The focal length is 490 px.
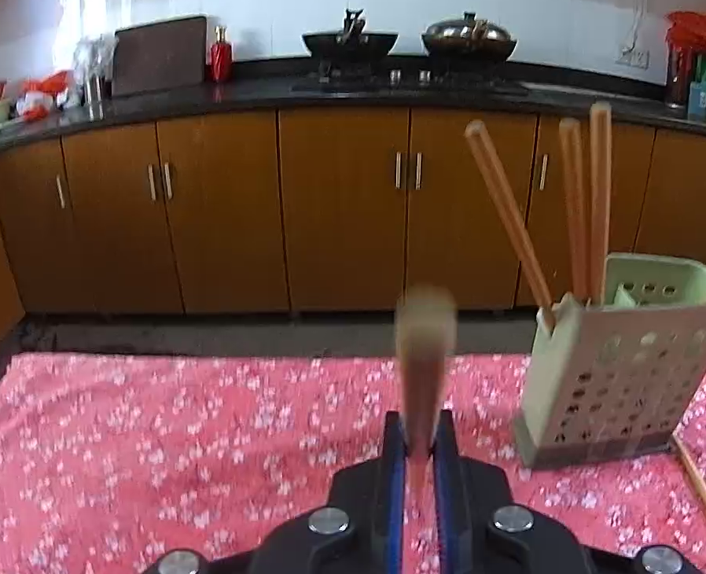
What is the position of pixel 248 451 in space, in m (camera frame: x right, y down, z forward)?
(-0.080, 0.120, 0.338)

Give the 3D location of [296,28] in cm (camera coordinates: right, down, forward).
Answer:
(-24.9, -101.6, 171.2)

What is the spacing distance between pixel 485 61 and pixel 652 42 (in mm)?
924

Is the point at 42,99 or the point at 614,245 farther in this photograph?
the point at 42,99

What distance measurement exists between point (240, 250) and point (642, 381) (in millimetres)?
1393

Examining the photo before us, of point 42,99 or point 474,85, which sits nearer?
point 474,85

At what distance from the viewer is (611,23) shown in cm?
160.7

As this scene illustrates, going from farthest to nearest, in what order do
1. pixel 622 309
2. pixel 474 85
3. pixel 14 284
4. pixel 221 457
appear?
pixel 14 284, pixel 474 85, pixel 221 457, pixel 622 309

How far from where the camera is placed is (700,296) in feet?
0.906

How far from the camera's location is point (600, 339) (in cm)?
25.3

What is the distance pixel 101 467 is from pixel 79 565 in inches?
3.48

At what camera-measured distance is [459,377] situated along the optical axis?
410 mm

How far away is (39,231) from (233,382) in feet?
5.106

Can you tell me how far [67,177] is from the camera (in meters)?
1.416

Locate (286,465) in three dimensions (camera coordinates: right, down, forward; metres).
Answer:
(-0.050, 0.127, 0.330)

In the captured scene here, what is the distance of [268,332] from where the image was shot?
1.634 meters

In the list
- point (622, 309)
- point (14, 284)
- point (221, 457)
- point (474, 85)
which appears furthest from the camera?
point (14, 284)

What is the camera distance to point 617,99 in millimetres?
1584

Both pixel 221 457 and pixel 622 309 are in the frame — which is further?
pixel 221 457

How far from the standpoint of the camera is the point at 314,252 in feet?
5.045

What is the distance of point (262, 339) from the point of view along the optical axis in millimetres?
1606

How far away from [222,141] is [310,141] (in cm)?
26.6

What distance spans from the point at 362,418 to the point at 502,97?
121.7cm
